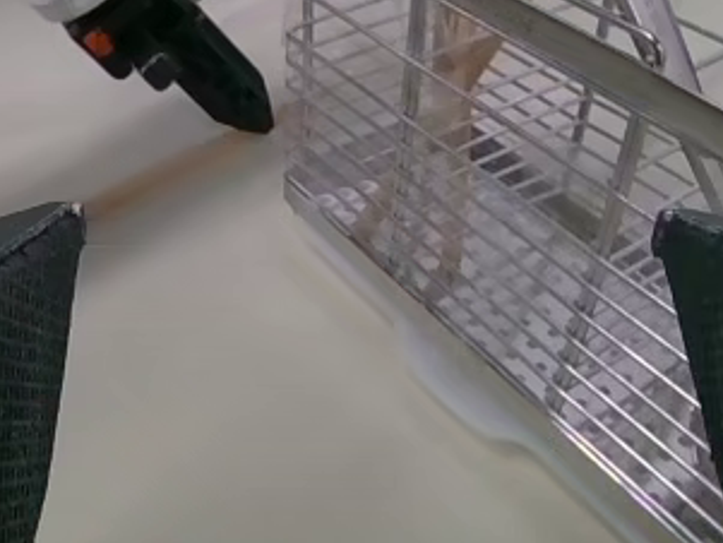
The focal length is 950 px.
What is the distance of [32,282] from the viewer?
0.08 metres

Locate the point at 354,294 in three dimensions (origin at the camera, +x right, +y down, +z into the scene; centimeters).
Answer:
(-0.3, 0.8, 35.2)

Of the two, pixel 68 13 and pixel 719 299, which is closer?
pixel 719 299

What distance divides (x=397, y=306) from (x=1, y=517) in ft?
0.88

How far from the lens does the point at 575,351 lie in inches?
11.14

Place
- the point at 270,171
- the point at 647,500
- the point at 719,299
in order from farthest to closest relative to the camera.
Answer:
1. the point at 270,171
2. the point at 647,500
3. the point at 719,299

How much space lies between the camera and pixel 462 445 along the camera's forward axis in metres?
0.31

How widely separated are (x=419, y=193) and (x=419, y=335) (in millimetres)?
49

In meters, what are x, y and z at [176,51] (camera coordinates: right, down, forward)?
(-0.071, -0.085, 0.357)

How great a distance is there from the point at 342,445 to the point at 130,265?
110 millimetres

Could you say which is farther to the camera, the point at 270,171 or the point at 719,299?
the point at 270,171

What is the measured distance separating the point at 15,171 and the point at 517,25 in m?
0.25

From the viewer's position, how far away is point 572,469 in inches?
11.66

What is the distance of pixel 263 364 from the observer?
32.6cm

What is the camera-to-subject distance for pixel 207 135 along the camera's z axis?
1.366 feet

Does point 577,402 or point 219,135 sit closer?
point 577,402

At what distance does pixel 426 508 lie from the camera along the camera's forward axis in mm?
291

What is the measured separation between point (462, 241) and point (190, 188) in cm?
13.7

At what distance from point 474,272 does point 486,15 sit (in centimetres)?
10.5

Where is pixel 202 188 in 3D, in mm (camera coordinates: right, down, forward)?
(-66, -35, 390)

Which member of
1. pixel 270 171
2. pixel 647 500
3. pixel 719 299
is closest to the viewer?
pixel 719 299

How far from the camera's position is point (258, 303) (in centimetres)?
34.5

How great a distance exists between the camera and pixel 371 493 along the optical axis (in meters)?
0.29
